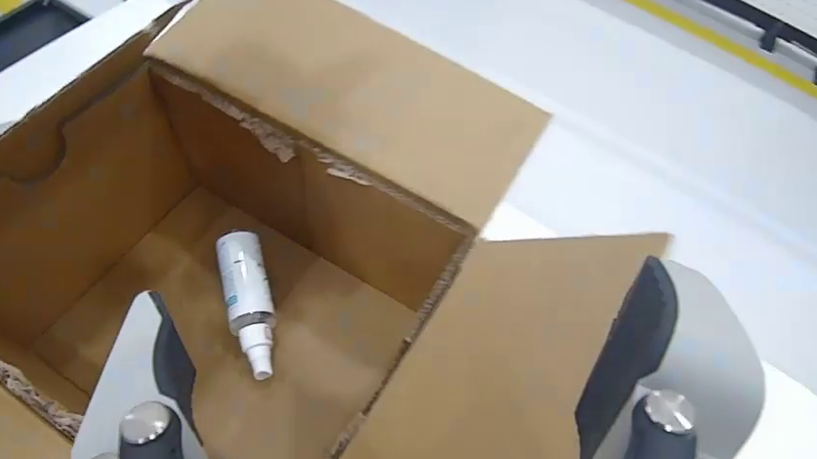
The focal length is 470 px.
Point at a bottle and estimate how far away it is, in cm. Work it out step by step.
Pixel: (245, 297)
Edges: (236, 230), (262, 380)
Apparent size = √((262 - 236)² + (380 - 230)²) = 152 px
True size ≈ 13.1 cm
Depth = focal length × true size / apparent size = 470 × 13.1 / 152 = 40.5 cm
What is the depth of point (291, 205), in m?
0.413
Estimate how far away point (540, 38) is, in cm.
168.9
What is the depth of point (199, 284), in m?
0.432
